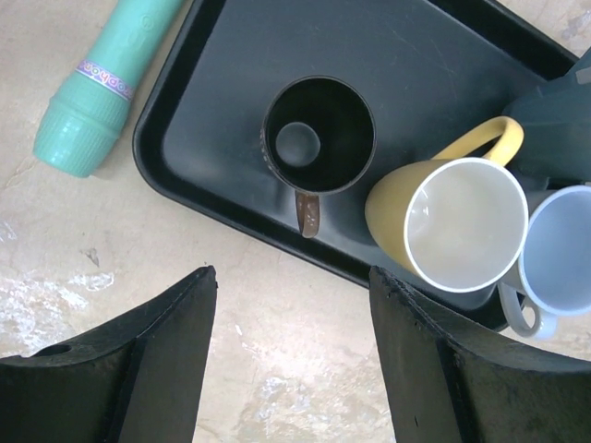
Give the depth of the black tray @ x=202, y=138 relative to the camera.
Close to 30.1 cm.

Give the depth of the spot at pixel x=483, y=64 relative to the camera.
Close to 33.3 cm.

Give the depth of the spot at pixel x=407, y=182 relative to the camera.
Close to 25.0 cm.

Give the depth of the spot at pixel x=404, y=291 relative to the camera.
Close to 11.3 cm.

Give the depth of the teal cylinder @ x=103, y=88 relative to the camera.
Close to 25.1 cm.

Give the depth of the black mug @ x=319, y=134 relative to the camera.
Close to 30.6 cm.

